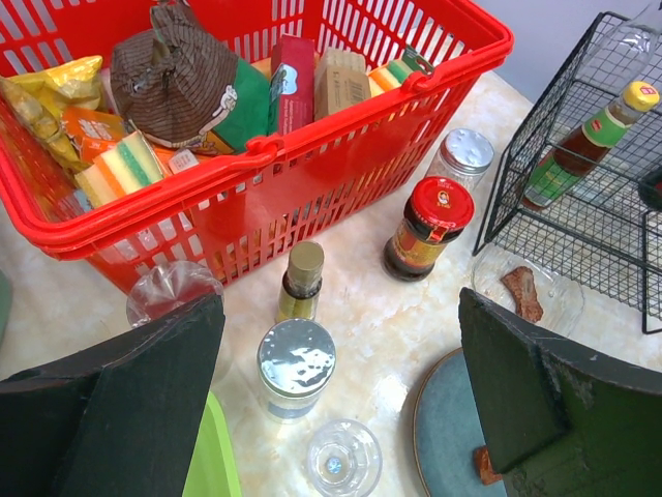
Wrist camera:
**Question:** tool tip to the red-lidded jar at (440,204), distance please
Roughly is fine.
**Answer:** I'd put it at 11 in.

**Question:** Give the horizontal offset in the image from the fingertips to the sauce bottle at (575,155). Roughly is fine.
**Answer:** Estimate: 11 in right.

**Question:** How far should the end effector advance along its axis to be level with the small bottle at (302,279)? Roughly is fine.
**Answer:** 5 in ahead.

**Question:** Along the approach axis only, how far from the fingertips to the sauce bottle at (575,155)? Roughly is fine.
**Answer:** The sauce bottle at (575,155) is 12 in ahead.

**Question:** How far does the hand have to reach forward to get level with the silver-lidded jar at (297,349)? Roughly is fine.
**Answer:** 2 in in the pointing direction.

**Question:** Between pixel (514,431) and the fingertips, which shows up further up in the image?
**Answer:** The fingertips are further up in the image.

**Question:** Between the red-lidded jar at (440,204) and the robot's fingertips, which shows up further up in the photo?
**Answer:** The red-lidded jar at (440,204) is further up in the photo.

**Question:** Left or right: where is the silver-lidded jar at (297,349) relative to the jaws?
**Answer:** I'm going with left.

